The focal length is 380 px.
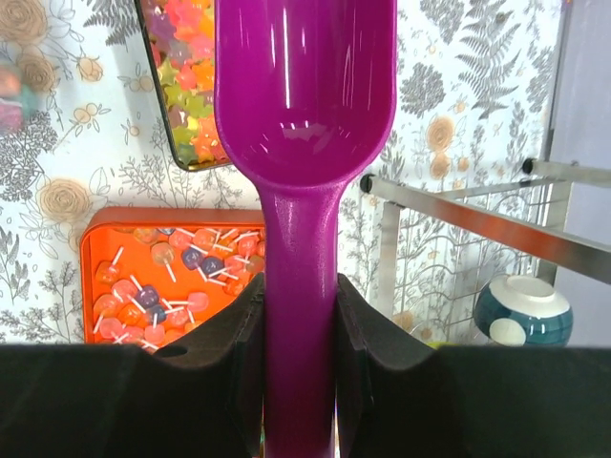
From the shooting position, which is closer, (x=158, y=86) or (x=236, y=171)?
(x=158, y=86)

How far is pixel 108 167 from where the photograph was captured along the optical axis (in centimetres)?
33.8

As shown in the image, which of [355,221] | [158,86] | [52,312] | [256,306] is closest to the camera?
[256,306]

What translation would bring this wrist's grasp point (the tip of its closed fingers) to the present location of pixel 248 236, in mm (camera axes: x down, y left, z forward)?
(-16, 60, 252)

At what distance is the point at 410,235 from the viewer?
1.605 ft

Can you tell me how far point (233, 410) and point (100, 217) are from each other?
0.31 metres

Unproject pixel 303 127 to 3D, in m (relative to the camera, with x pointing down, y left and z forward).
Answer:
(-0.029, 0.001, 0.101)

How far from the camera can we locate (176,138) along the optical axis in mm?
340

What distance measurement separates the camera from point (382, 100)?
0.09 metres

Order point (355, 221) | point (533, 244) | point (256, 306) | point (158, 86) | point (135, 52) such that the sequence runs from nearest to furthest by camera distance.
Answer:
1. point (256, 306)
2. point (533, 244)
3. point (158, 86)
4. point (135, 52)
5. point (355, 221)

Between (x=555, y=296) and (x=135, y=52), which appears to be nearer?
(x=135, y=52)

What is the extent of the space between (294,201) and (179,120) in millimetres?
279

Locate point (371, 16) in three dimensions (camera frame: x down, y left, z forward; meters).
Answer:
(-0.052, -0.016, 0.090)

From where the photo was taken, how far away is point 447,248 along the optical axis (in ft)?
1.71

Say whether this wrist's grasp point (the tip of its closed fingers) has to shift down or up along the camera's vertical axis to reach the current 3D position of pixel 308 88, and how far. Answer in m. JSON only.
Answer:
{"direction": "up", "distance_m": 0.058}

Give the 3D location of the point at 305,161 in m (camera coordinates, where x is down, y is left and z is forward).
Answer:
(-0.019, 0.000, 0.098)

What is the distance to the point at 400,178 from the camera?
0.46 m

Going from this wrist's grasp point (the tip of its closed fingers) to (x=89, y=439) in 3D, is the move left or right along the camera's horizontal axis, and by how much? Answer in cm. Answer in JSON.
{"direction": "left", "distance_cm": 1.6}

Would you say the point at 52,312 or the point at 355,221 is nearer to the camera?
the point at 52,312

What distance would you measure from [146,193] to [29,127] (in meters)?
0.10

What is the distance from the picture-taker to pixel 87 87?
31.4 centimetres

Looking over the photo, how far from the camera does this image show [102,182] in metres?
0.34

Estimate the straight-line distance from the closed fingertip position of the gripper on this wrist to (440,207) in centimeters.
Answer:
21.8

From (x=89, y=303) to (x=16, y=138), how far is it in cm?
15.7

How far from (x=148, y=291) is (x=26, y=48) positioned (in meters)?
0.23

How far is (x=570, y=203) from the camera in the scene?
0.49 m

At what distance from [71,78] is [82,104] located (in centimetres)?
2.1
